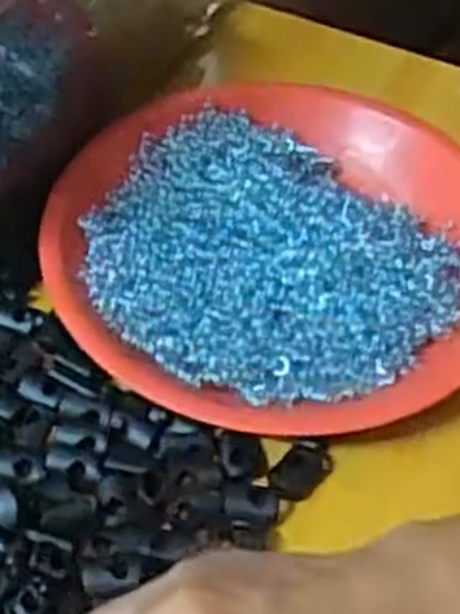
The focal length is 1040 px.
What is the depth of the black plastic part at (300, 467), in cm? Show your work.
Opposite edges: (325, 442), (277, 495)
Physical size ≈ 2.6 cm
Size in pixels = sqrt((325 - 277)^2 + (495 - 442)^2) = 72 px
Distance from the camera = focal length * physical size / size in pixels = 1040 * 2.6 / 72 = 37.6 cm
